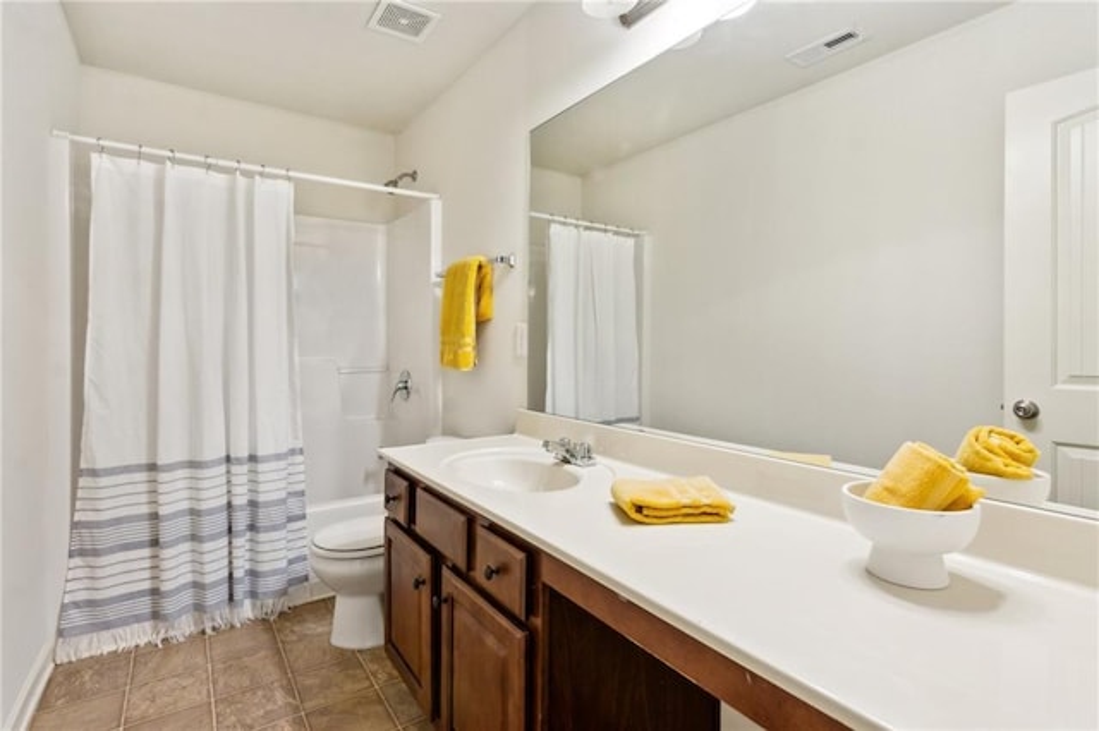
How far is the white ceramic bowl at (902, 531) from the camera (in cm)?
77.9
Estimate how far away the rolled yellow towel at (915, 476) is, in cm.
78.3
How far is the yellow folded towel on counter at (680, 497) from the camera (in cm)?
109.1
